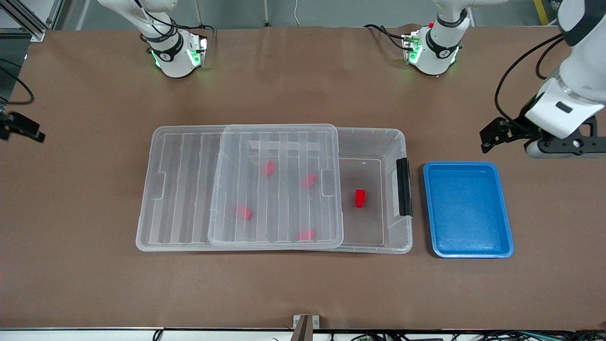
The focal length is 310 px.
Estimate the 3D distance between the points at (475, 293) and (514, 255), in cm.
18.0
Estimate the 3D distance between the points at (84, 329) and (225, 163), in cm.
67.8
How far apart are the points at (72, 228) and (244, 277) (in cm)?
63.0
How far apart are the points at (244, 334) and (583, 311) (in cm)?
104.5
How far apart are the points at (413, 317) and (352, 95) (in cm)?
82.2
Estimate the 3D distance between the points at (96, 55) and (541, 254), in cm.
187.3
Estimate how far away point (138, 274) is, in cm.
103.0
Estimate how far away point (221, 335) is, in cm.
96.9
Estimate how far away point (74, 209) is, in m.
1.11
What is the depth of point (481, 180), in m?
1.12
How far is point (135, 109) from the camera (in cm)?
125.5
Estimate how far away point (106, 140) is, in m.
1.21
